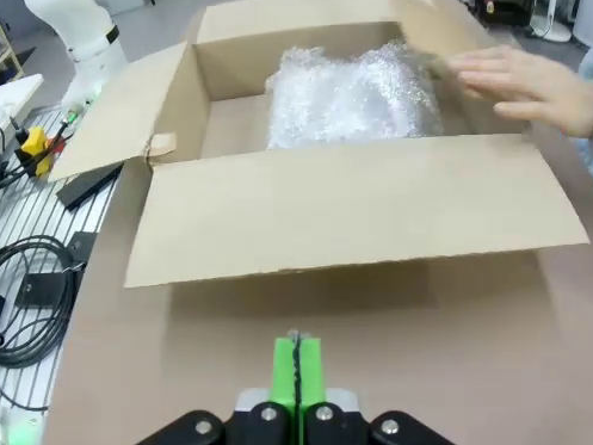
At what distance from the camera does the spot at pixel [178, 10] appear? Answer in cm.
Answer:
About 328.0 centimetres
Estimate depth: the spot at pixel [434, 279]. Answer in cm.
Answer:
About 37.4 centimetres
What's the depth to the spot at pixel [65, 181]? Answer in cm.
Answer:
About 76.9 centimetres
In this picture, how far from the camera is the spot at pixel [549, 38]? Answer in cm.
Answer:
About 242.8 centimetres
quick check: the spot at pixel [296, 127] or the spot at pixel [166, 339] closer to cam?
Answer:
The spot at pixel [166, 339]
